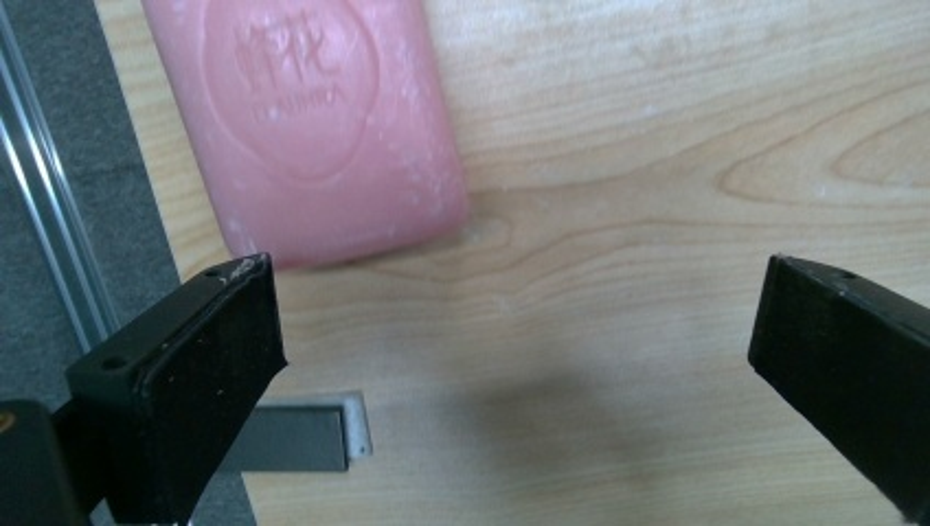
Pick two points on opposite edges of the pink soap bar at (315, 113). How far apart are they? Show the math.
Real span ≈ 5.1 cm
Opposite edges: (190, 143), (440, 84)
Apparent span = √((440 - 190)² + (143 - 84)²) = 257 px
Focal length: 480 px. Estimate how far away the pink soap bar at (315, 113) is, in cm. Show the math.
Depth = focal length · real span / apparent span = 480 · 5.1 / 257 = 9.5 cm
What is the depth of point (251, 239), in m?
0.098
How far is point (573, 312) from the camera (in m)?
0.130
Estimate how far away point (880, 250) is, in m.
0.124
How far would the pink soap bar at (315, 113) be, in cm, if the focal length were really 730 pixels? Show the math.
Depth = focal length · real span / apparent span = 730 · 5.1 / 257 = 14.5 cm
